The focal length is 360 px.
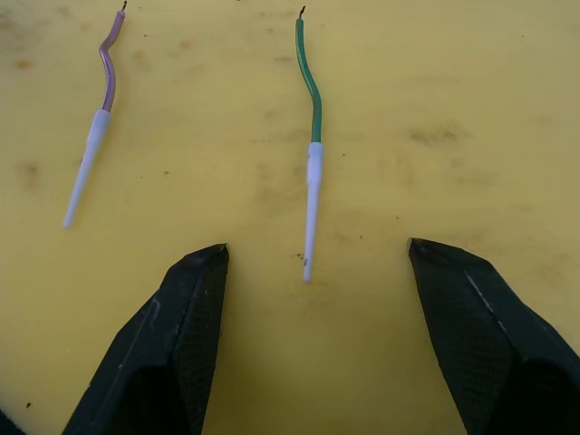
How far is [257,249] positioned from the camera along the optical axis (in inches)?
3.93

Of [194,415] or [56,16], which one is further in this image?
[56,16]

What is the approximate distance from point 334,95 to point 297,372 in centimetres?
9.5

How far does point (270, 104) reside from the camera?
0.127 m

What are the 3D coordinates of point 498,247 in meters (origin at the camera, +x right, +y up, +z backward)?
(0.060, -0.009, -0.100)

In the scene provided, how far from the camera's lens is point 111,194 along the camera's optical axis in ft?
0.350

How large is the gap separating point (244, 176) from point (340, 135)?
36 mm

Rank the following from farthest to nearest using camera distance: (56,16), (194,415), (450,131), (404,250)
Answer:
1. (56,16)
2. (450,131)
3. (404,250)
4. (194,415)

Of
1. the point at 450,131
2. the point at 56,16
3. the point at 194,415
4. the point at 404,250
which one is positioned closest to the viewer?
the point at 194,415

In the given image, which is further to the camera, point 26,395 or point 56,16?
point 56,16

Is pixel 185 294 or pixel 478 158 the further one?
pixel 478 158

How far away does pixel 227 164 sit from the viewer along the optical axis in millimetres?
114

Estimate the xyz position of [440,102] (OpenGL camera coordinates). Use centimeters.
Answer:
(5.6, 4.2, -13.0)

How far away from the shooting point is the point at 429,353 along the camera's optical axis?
0.084 meters

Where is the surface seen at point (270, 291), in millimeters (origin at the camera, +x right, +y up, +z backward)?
(-5, -20, -94)

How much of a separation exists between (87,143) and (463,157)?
126 millimetres

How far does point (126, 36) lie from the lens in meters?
0.147

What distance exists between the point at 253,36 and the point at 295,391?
136mm

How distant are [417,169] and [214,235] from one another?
0.222 ft

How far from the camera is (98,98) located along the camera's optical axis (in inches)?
5.05

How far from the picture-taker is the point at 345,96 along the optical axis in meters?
0.129

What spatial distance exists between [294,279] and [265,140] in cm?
5.0

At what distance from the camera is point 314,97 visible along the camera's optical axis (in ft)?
0.420
